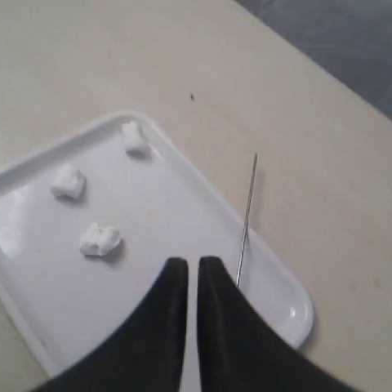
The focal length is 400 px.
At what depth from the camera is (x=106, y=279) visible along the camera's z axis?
322 millimetres

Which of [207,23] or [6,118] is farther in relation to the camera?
[207,23]

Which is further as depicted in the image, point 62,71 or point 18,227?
point 62,71

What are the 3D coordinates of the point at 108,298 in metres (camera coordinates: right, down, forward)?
(-0.068, 0.079, 0.315)

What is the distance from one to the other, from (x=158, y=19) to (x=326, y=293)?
370mm

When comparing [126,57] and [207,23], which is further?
[207,23]

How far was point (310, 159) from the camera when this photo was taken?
1.447 ft

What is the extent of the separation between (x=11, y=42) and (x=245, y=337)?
43.9cm

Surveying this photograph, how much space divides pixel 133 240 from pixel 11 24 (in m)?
0.281

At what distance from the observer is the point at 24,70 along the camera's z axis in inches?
15.91

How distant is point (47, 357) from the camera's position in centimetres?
28.3

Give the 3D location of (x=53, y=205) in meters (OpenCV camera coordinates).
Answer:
(-0.120, 0.008, 0.342)

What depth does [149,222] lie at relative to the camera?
1.162ft

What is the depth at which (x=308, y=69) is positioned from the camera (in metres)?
0.519

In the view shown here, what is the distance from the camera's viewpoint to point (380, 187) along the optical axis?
44.4 cm

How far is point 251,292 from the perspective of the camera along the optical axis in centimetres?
34.5

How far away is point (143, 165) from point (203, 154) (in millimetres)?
65

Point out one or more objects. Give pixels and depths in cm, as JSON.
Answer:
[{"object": "skewer", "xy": [248, 203], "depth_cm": 39.1}]
